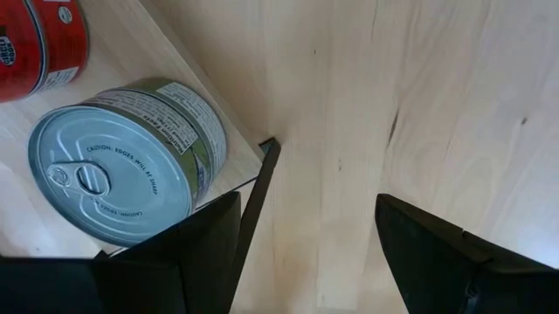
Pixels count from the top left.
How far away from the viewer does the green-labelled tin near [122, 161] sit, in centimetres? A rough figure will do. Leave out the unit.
14

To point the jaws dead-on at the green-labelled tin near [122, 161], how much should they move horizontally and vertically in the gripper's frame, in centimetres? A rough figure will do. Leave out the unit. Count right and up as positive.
[-9, +1]

